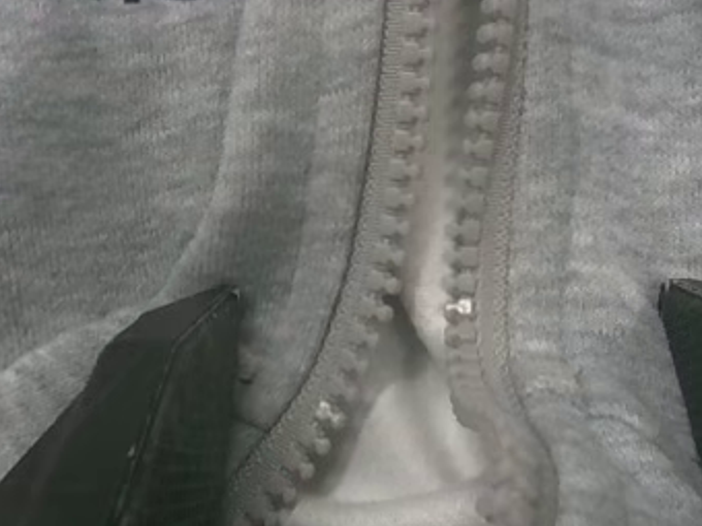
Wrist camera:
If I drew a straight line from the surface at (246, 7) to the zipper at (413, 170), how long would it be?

I get 3.0 cm.

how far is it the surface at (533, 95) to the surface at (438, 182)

It comes to 1.7 cm.

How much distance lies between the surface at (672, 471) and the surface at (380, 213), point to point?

Estimated: 4.2 cm.

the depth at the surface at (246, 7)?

Maybe 10.2 cm.

